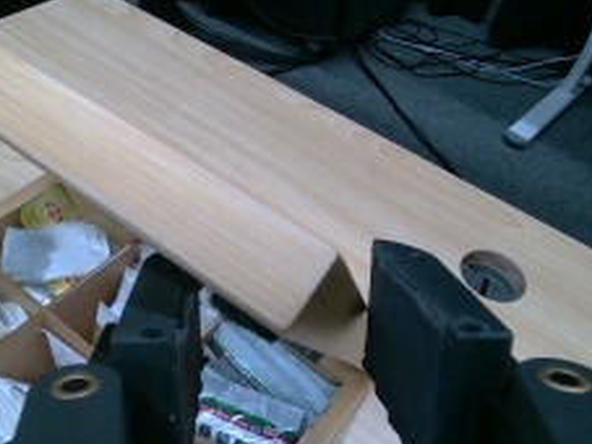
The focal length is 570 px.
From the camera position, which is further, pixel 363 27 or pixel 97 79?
pixel 363 27

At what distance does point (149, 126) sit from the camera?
50.0 cm

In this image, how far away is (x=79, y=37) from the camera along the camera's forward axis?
0.59 m

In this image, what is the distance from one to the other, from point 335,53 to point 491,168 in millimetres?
667

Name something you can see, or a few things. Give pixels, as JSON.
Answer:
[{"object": "lid", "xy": [82, 144]}]

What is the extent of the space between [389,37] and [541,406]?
2155 mm

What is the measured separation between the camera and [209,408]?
0.832ft

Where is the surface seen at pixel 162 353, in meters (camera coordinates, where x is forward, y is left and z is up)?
(0.070, 0.017, -0.017)

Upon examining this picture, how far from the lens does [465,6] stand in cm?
228.8

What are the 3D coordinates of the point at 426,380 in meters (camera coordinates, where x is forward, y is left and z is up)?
(0.078, -0.018, -0.022)

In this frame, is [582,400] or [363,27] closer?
[582,400]

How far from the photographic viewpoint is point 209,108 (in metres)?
0.53

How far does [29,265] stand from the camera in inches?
11.89

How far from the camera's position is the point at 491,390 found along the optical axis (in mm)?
75

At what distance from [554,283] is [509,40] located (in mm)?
1983

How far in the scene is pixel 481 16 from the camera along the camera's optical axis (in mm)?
2281

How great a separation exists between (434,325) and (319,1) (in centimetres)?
185.9
